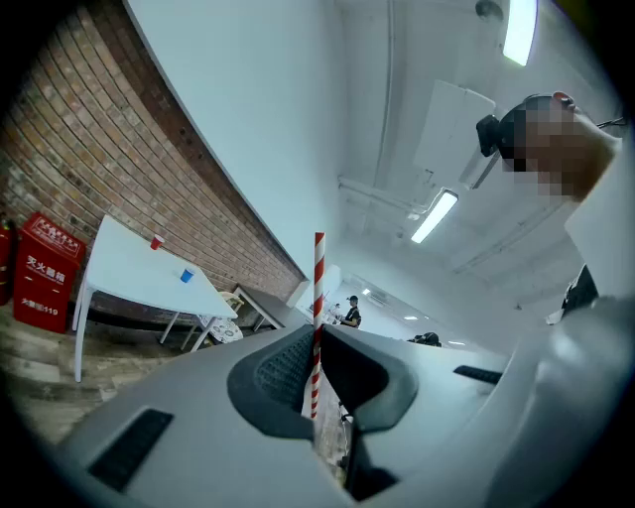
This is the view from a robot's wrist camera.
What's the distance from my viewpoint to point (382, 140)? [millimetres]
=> 1661 mm
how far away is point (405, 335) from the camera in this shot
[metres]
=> 4.45 m
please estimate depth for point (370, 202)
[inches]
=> 106 in
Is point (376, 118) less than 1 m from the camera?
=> nope
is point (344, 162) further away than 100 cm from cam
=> yep
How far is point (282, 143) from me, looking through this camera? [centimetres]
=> 109 cm
